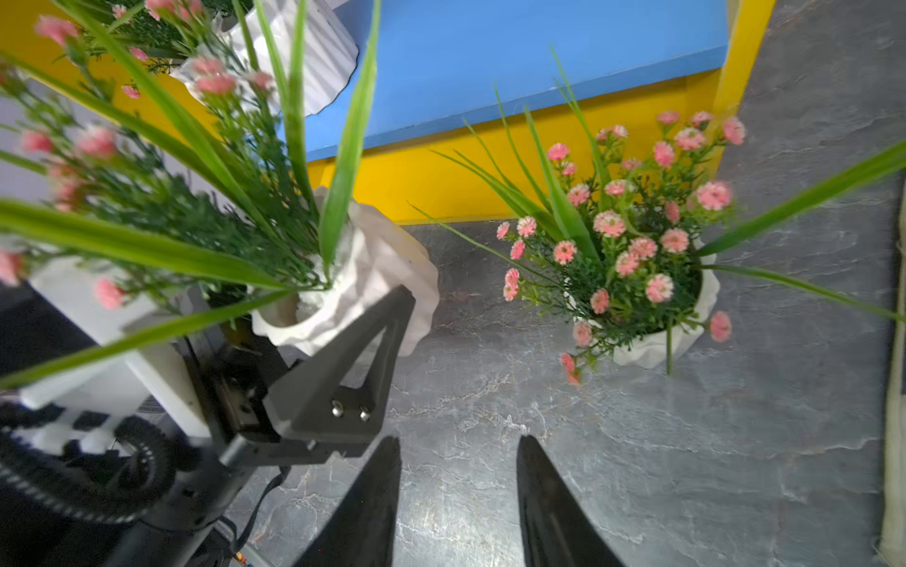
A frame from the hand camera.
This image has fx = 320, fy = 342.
What direction, left or right, puts the gripper in line with the white flower pot at (652, 345)? right
How far past the fingertips, in the pointing direction, is the white flower pot at (652, 345)? Report lengths in cm. Leave out the unit. 8.6
